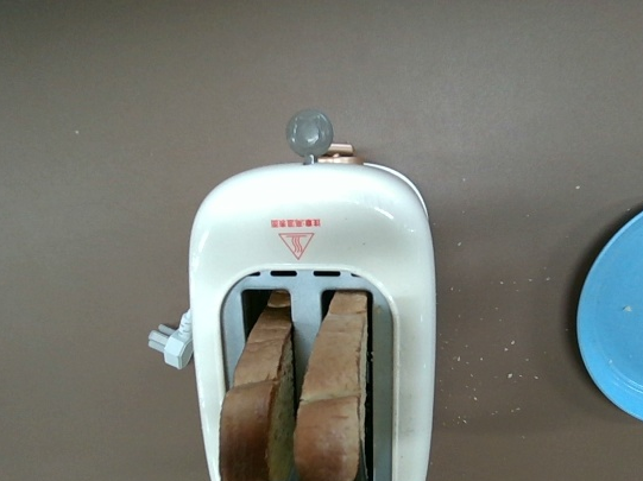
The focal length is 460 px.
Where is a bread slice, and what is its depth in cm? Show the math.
Location: (328, 438)
Edges: (297, 421), (363, 432)
Apparent size = sqrt((363 - 297)^2 + (432 - 421)^2) = 67 px
Actual size ≈ 1.9 cm
Depth = focal length * actual size / apparent size = 460 * 1.9 / 67 = 13.0 cm
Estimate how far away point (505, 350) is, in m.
0.394
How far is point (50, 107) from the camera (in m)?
0.376
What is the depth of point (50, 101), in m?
0.374
